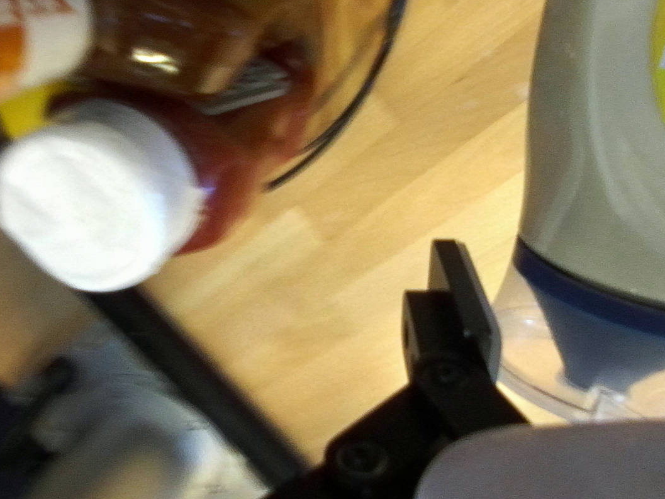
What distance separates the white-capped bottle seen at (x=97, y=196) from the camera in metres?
Roughly 0.181 meters.
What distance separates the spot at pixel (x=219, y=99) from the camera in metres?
Roughly 0.224 meters.
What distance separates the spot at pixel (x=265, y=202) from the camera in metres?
Roughly 0.369 meters.
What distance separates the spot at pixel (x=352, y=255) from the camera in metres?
Roughly 0.372 meters.
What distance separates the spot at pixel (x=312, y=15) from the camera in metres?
Roughly 0.285 meters.
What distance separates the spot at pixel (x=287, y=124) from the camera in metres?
Roughly 0.266 meters.
